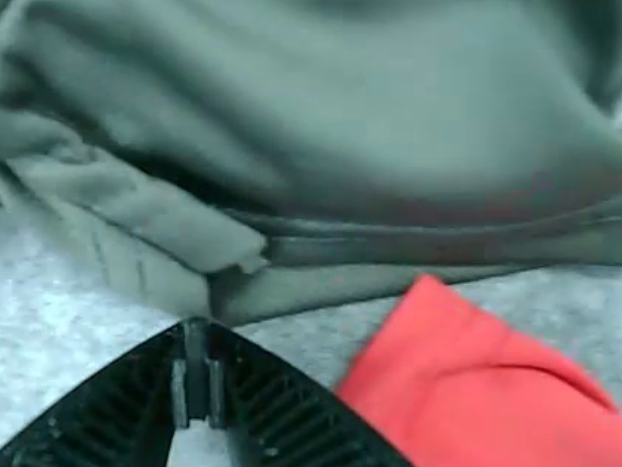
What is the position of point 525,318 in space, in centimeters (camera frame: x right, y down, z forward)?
(3.9, 1.5, 12.8)

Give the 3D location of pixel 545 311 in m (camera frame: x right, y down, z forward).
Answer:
(0.042, 0.014, 0.129)

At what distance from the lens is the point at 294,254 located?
0.383 feet

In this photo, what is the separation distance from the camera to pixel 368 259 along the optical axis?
0.394 feet

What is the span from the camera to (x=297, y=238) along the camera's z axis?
0.378 feet

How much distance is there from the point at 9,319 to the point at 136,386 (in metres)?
0.030

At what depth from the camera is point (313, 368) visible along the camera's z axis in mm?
124

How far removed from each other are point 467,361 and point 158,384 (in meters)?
0.057

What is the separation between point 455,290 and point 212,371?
0.046m

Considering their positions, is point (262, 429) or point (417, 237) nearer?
point (262, 429)

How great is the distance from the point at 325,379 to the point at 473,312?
0.095 ft

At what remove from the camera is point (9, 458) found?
8.5 centimetres

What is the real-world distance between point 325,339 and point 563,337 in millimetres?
44

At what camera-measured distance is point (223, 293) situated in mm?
118

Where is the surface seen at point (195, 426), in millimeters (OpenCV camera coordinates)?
(-21, 36, 123)

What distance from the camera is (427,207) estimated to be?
0.359ft

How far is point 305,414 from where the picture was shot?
0.097 meters

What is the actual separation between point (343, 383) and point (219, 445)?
1.02 inches

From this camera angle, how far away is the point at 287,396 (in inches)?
3.98

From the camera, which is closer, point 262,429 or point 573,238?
point 262,429
